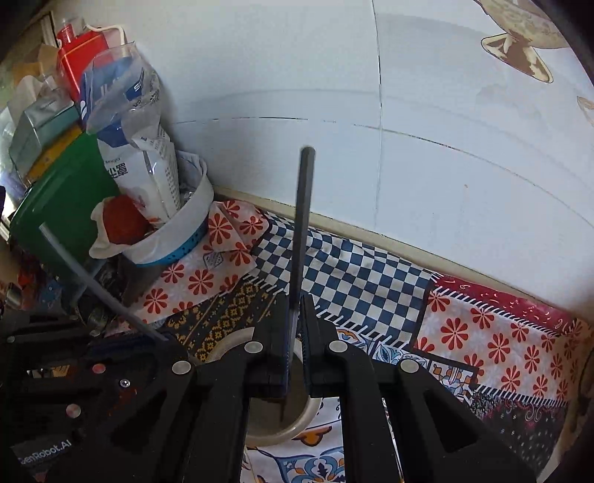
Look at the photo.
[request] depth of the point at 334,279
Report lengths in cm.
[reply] 27.1 centimetres.
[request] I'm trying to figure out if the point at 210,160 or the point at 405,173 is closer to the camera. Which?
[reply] The point at 405,173.
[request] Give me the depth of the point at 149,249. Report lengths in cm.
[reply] 24.3 centimetres.
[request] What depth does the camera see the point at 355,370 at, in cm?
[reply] 6.5 centimetres.
